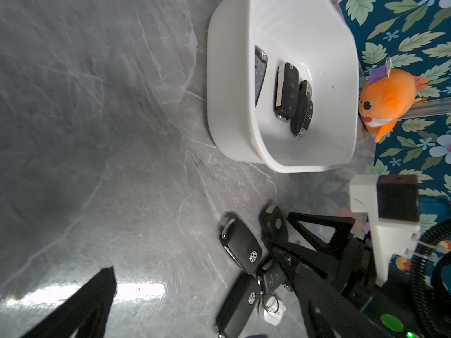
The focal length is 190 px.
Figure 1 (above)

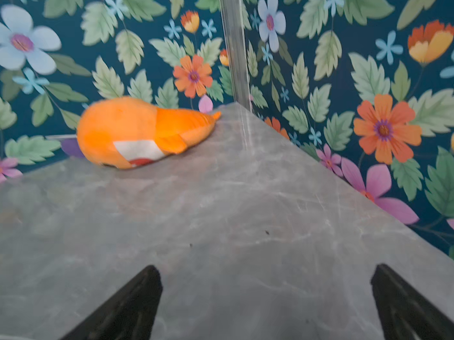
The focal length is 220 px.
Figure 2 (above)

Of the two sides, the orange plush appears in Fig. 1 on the right.
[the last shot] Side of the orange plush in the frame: left.
